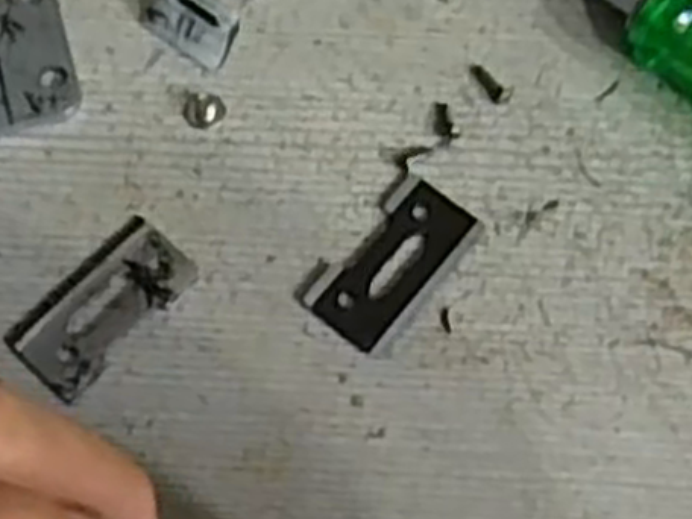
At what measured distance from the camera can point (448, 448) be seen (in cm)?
25.1

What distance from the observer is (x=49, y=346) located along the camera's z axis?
249mm

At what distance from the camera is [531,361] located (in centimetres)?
25.9

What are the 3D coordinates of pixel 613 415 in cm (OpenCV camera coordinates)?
(5.5, 3.2, 25.6)

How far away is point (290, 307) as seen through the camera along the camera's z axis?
0.259 m

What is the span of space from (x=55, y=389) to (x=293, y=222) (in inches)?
2.50

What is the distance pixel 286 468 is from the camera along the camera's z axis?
247 millimetres

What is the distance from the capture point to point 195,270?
25.8cm

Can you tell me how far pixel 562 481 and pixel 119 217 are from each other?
11.0cm

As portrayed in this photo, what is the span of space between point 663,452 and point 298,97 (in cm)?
11.1

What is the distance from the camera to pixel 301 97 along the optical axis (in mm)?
277

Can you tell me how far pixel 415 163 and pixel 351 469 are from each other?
0.232 feet

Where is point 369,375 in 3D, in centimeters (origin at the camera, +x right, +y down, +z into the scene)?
(0.4, 2.4, 25.5)

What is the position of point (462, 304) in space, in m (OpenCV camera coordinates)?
(0.025, 0.009, 0.262)

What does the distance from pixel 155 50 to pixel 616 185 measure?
0.112 metres

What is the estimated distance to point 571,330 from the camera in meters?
0.262

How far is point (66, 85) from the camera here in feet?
0.893
